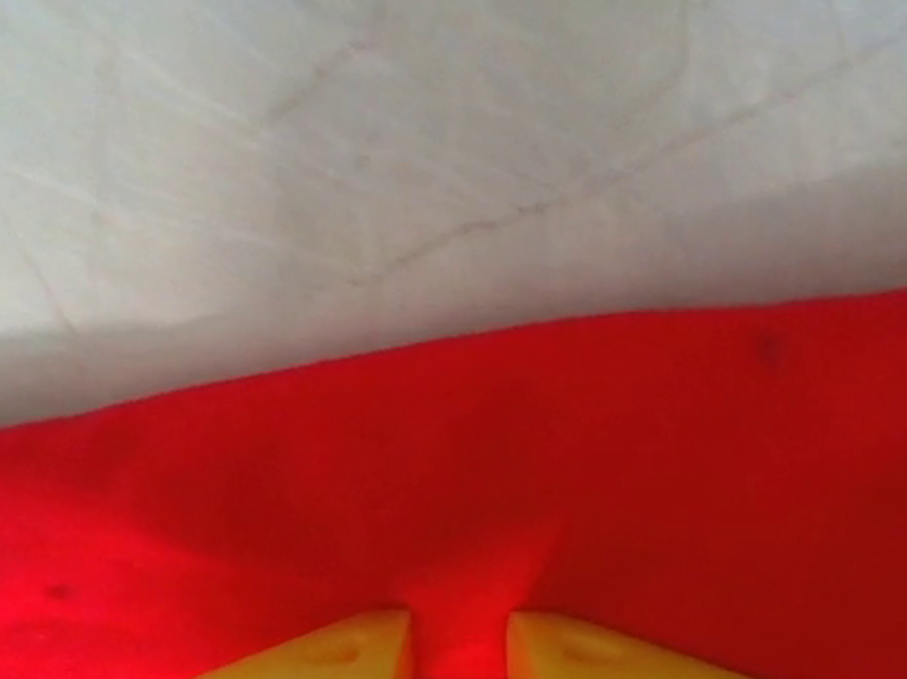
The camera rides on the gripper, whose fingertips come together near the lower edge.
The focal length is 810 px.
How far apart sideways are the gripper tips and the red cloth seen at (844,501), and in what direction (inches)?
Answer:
Roughly 1.4 inches to the right for the red cloth seen at (844,501).
